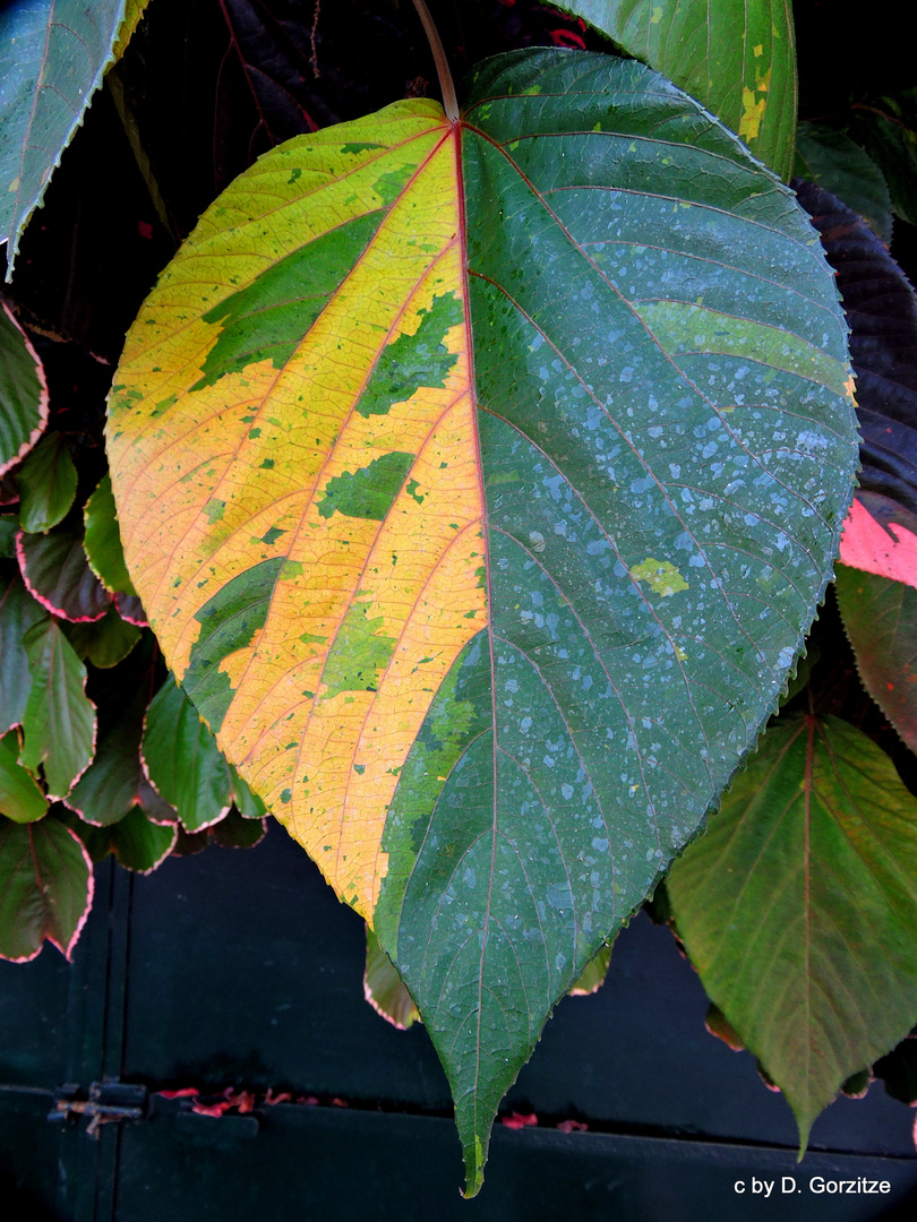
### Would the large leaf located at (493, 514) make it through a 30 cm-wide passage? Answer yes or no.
Yes.

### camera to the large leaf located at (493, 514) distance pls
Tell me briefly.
Roughly 16.0 cm.

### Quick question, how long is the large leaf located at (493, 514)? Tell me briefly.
20.0 cm.

